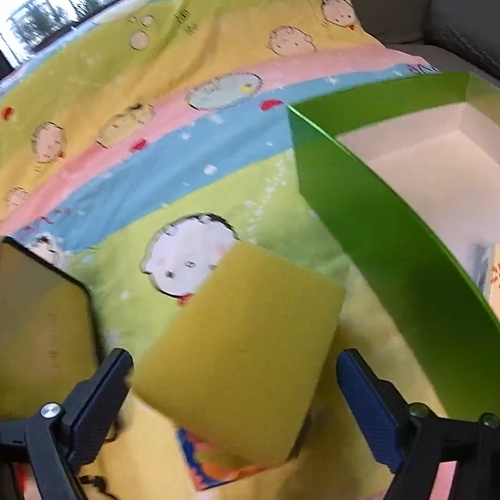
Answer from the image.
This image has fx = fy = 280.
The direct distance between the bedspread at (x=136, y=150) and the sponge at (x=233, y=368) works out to two hundred eighty-seven millimetres.
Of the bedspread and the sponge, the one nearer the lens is the sponge.
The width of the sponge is sixty-one millimetres.
